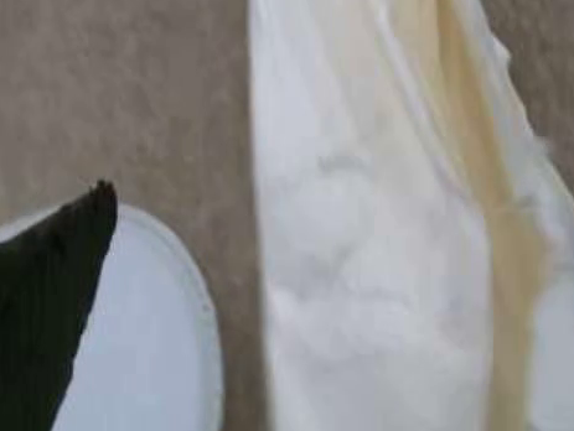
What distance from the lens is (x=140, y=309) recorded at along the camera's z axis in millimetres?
183

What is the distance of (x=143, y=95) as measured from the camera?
208 millimetres

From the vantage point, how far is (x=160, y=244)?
0.19 m

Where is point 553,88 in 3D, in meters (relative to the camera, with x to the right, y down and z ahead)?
(0.063, -0.023, 0.140)

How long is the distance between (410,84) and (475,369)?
0.05 metres

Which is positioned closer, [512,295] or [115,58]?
[512,295]

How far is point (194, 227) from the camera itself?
0.609 ft

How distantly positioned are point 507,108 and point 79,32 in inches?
6.34

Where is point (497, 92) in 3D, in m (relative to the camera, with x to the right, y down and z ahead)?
(0.050, -0.022, 0.142)

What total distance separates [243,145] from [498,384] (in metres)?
0.09

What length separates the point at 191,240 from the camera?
18.5 centimetres

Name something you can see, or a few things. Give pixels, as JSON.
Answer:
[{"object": "cream paper scrap", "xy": [365, 192]}]

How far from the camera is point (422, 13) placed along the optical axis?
153mm

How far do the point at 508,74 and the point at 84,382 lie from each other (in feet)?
0.45

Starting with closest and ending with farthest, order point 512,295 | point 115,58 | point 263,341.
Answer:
point 512,295 < point 263,341 < point 115,58

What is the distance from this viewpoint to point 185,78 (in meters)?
0.20

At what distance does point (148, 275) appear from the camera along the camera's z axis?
18.5 cm

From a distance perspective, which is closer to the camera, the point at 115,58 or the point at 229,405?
the point at 229,405
